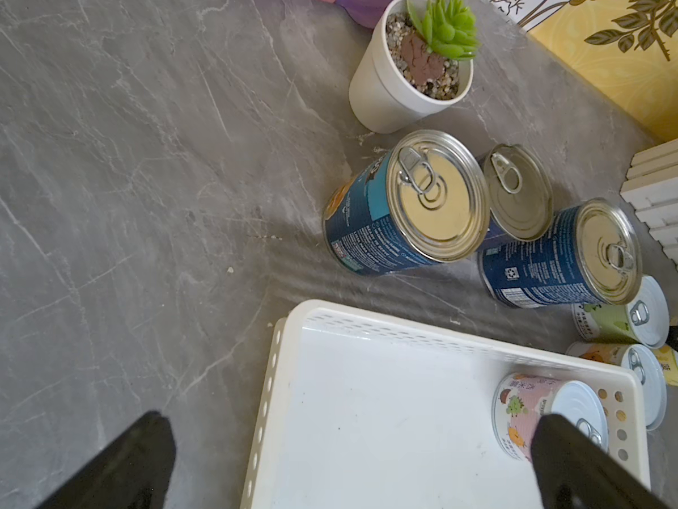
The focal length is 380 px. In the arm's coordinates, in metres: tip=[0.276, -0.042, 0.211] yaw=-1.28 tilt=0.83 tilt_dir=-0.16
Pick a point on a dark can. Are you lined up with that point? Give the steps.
Dark can: pixel (519, 183)
Going straight down, the gripper lands at: (223, 364)
Offset right in the image ≈ 0.198 m
Offset up in the image ≈ 0.125 m
Image right, in the arm's axes = (cos(yaw), sin(yaw)) = (cos(-1.28), sin(-1.28)) = (0.287, -0.958)
Image up, in the arm's axes = (-sin(yaw), cos(yaw)) = (0.958, 0.287)
Move = offset right × image right + offset up × image up = 0.198 × (0.287, -0.958) + 0.125 × (0.958, 0.287) = (0.177, -0.154) m
Goal = tip + move = (0.276, -0.042) + (0.177, -0.154) = (0.453, -0.196) m
Distance to move = √(0.177² + (-0.154)²) = 0.235 m
Lined up (within 0.02 m)? 0.235 ≥ 0.02, so no
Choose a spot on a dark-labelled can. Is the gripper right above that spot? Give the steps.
Dark-labelled can: pixel (579, 265)
Going straight down, the gripper lands at: (223, 364)
Offset right in the image ≈ 0.254 m
Offset up in the image ≈ 0.067 m
Image right, in the arm's axes = (cos(yaw), sin(yaw)) = (cos(-1.28), sin(-1.28)) = (0.287, -0.958)
Image up, in the arm's axes = (-sin(yaw), cos(yaw)) = (0.958, 0.287)
Move = offset right × image right + offset up × image up = 0.254 × (0.287, -0.958) + 0.067 × (0.958, 0.287) = (0.137, -0.224) m
Goal = tip + move = (0.276, -0.042) + (0.137, -0.224) = (0.413, -0.266) m
Distance to move = √(0.137² + (-0.224)²) = 0.263 m
Lined up (within 0.02 m)? 0.263 ≥ 0.02, so no
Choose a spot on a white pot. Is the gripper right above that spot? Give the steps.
White pot: pixel (390, 105)
Going straight down, the gripper lands at: (223, 364)
Offset right in the image ≈ 0.115 m
Offset up in the image ≈ 0.195 m
Image right, in the arm's axes = (cos(yaw), sin(yaw)) = (cos(-1.28), sin(-1.28)) = (0.287, -0.958)
Image up, in the arm's axes = (-sin(yaw), cos(yaw)) = (0.958, 0.287)
Move = offset right × image right + offset up × image up = 0.115 × (0.287, -0.958) + 0.195 × (0.958, 0.287) = (0.220, -0.054) m
Goal = tip + move = (0.276, -0.042) + (0.220, -0.054) = (0.496, -0.096) m
Distance to move = √(0.220² + (-0.054)²) = 0.227 m
Lined up (within 0.02 m)? 0.227 ≥ 0.02, so no
